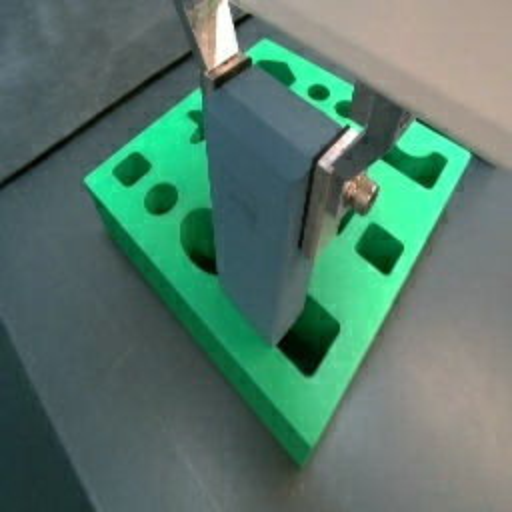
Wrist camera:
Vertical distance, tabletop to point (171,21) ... 3.5 cm.
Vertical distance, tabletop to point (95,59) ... 3.9 cm.
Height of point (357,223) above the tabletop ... 5.0 cm.
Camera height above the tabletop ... 22.5 cm.
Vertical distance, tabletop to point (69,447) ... 0.0 cm.
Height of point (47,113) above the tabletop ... 2.5 cm.
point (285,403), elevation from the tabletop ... 4.9 cm.
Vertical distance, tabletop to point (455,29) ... 19.7 cm.
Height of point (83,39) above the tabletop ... 5.3 cm.
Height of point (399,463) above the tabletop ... 0.0 cm.
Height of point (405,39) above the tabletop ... 19.4 cm.
